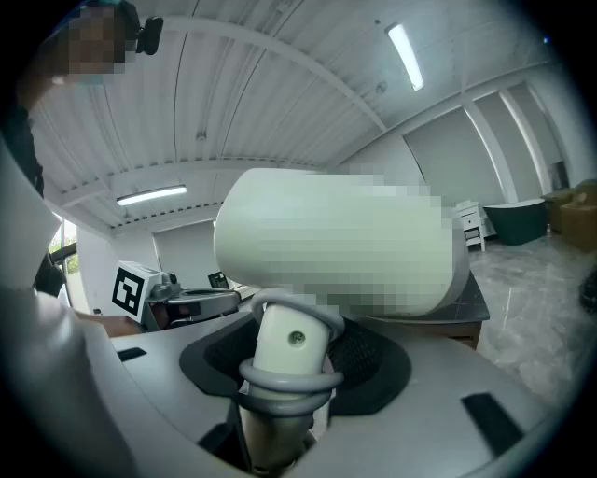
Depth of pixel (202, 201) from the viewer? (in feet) Looks like 10ft.
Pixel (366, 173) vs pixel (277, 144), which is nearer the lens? Closer: pixel (277, 144)
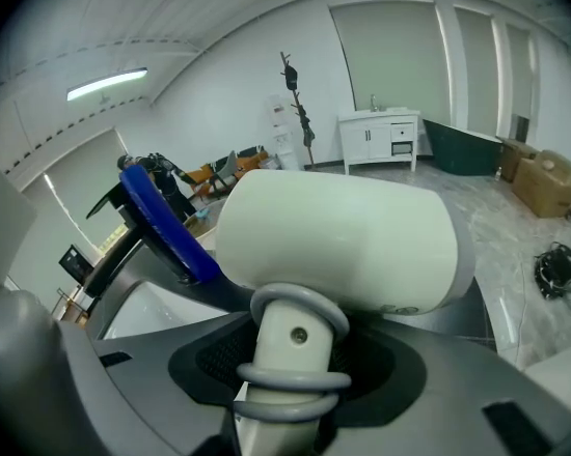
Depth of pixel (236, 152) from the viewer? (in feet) Looks like 9ft.
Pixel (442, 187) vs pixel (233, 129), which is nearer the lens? Closer: pixel (442, 187)
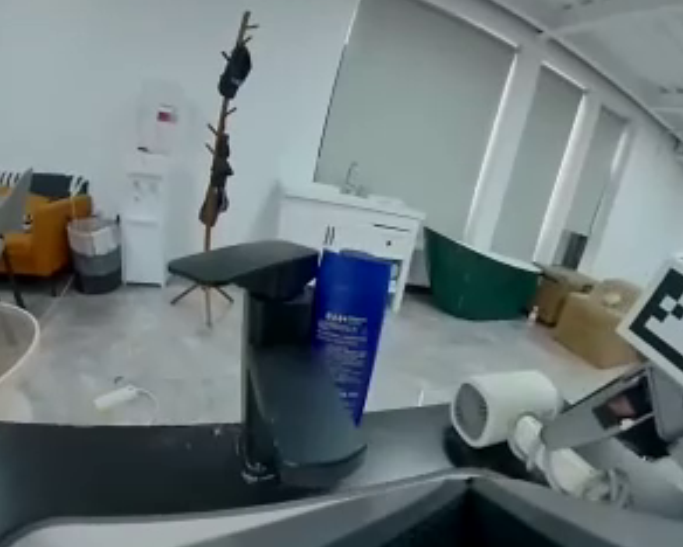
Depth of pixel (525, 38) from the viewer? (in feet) Looks like 8ft.
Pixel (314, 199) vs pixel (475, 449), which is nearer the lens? Closer: pixel (475, 449)
